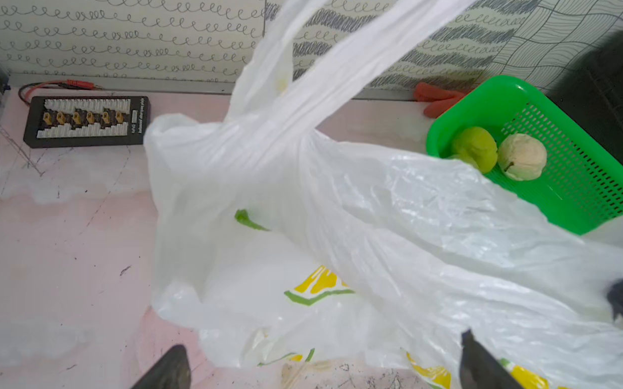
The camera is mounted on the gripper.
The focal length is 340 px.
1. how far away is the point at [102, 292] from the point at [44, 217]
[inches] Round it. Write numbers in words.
Five inches
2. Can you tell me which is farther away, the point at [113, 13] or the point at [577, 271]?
The point at [113, 13]
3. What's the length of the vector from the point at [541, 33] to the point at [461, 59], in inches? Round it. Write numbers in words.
Five inches
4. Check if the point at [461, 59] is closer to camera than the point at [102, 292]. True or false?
False
